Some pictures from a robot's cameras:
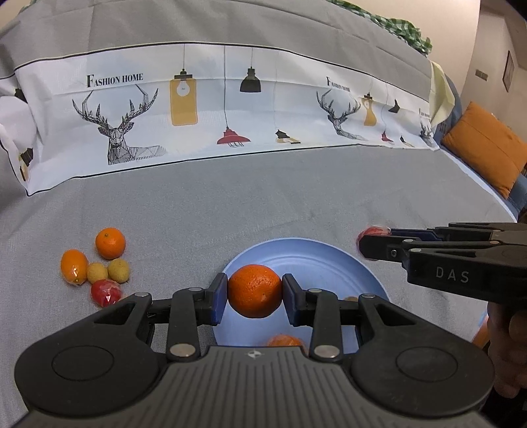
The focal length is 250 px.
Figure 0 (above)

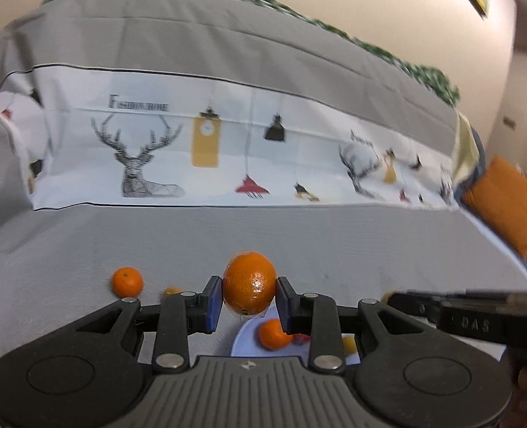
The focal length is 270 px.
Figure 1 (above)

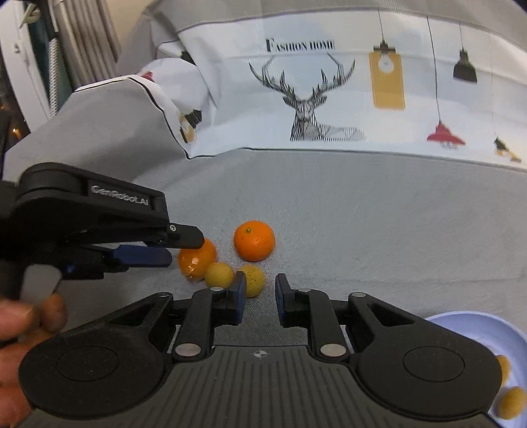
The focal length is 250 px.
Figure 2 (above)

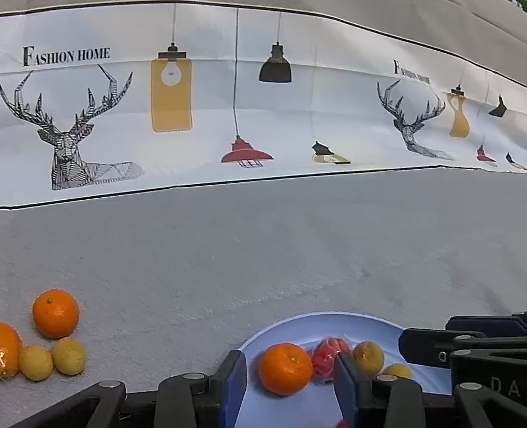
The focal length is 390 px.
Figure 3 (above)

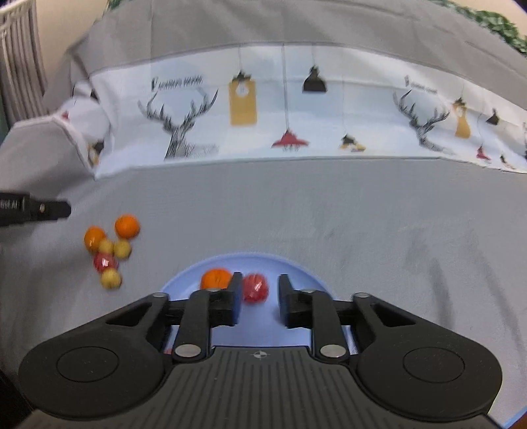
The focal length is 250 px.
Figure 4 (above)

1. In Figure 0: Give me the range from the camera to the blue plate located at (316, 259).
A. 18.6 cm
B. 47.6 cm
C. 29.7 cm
C.
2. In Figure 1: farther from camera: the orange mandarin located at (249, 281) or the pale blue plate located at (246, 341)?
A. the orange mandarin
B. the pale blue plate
B.
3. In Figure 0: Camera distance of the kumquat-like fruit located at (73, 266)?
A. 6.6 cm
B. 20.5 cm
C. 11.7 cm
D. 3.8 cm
B.
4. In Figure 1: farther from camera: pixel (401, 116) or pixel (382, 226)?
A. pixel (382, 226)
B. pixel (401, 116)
B.
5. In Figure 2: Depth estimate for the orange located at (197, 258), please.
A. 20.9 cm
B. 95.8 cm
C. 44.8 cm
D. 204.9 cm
A.
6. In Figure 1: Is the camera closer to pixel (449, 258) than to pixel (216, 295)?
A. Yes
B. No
B.
